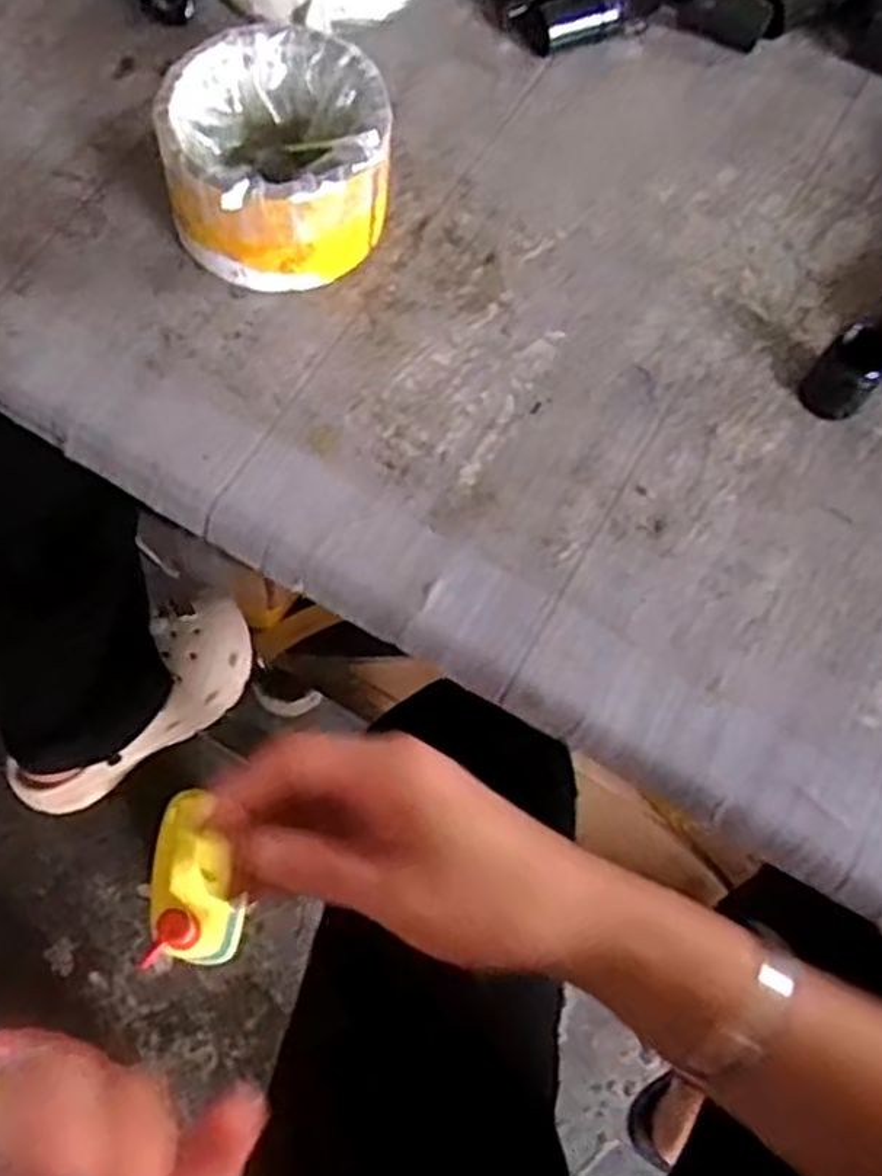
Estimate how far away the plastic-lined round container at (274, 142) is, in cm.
38.2
